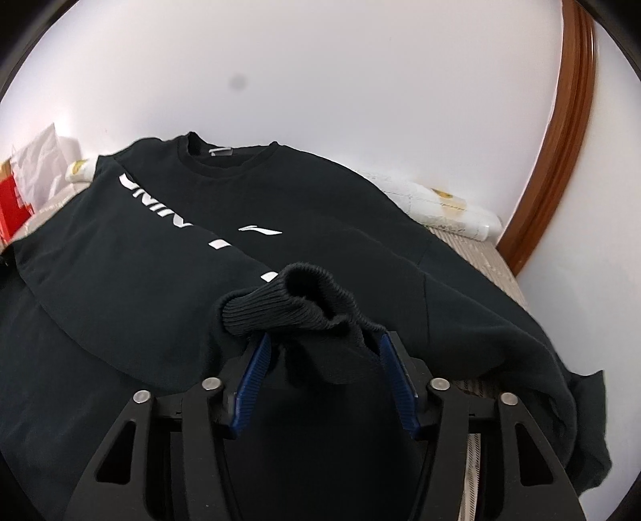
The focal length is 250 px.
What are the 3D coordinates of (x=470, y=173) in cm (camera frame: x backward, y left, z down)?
(-36.3, -25.7, -17.2)

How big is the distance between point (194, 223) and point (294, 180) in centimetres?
14.4

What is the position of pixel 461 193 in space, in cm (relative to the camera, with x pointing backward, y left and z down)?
(-39.0, -24.7, -14.0)

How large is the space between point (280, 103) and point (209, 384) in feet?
1.25

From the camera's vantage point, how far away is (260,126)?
0.34 meters

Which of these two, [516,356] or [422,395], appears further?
[516,356]

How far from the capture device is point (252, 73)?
0.28 m

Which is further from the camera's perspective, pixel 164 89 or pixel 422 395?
pixel 164 89

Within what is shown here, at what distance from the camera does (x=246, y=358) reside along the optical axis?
8.8cm

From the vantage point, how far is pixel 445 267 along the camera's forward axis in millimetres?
272

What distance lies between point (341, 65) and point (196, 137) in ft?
0.84

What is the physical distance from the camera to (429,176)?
37.6cm

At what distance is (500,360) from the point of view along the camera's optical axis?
0.454 ft

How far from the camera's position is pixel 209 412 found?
6.1cm

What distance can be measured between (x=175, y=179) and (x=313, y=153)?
216 millimetres

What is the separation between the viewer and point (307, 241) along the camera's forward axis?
259mm

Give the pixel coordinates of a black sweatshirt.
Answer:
(169, 257)
